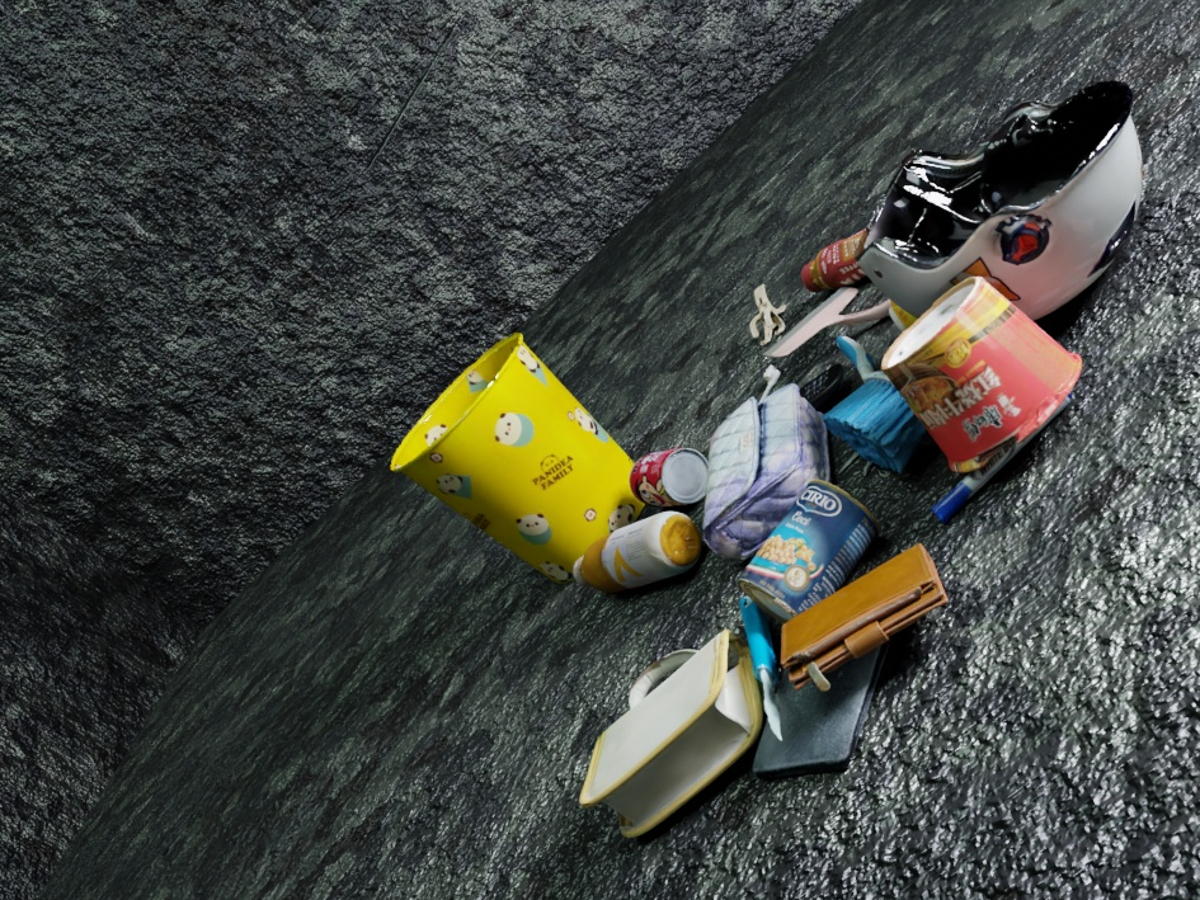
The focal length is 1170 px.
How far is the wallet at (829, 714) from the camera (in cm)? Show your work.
Edges: (753, 771), (885, 646)
Actual size ≈ 13.7 cm
Size in the image = √((885 - 753)² + (771 - 646)²) = 182 px
Depth = focal length × actual size / size in the image = 1170 × 13.7 / 182 = 88.1 cm
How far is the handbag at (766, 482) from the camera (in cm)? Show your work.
Edges: (703, 537), (823, 419)
Actual size ≈ 17.3 cm
Size in the image = √((823 - 703)² + (537 - 419)²) = 168 px
Depth = focal length × actual size / size in the image = 1170 × 17.3 / 168 = 120.5 cm
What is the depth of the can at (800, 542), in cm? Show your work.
Edges: (853, 497), (768, 612)
Actual size ≈ 12.1 cm
Size in the image = √((853 - 768)² + (612 - 497)²) = 143 px
Depth = focal length × actual size / size in the image = 1170 × 12.1 / 143 = 99.0 cm
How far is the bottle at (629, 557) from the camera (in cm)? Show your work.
Edges: (577, 579), (699, 532)
Actual size ≈ 14.4 cm
Size in the image = √((699 - 577)² + (579 - 532)²) = 131 px
Depth = focal length × actual size / size in the image = 1170 × 14.4 / 131 = 128.6 cm
